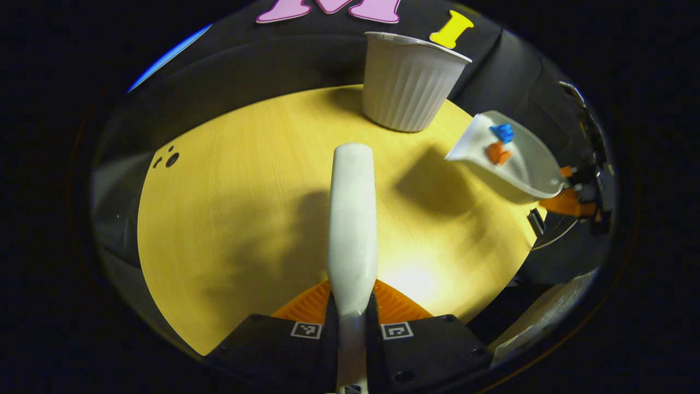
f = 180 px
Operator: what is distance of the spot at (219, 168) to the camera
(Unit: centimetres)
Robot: around 21.3 centimetres
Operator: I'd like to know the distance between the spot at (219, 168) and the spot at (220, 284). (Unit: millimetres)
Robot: around 190 millimetres
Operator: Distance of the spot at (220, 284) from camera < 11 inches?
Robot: yes
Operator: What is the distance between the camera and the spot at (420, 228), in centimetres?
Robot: around 20.4 centimetres
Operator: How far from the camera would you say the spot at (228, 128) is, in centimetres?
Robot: around 25.7 centimetres
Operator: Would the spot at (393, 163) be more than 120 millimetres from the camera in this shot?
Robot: yes
